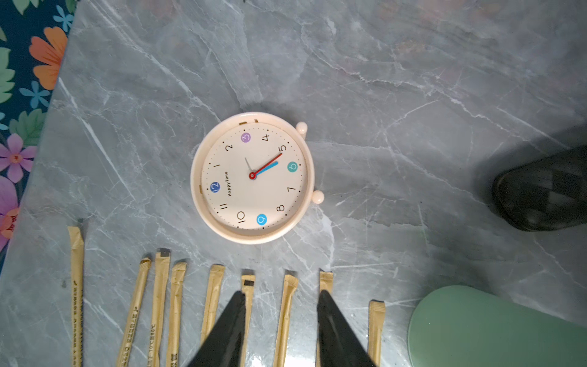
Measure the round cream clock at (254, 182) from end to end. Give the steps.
Actual size ≈ 12.4 cm
Edges: (238, 114), (269, 241)
Size in the image = √((269 − 238)² + (241 − 114)²) = 131 px
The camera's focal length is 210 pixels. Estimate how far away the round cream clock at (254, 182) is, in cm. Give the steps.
Depth = focal length × actual size ÷ size in the image = 210 × 12.4 ÷ 131 = 19.9 cm
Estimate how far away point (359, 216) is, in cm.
22.2
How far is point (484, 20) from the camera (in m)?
0.250
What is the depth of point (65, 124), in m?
0.272
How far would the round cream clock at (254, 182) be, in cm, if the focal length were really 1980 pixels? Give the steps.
Depth = focal length × actual size ÷ size in the image = 1980 × 12.4 ÷ 131 = 187.4 cm
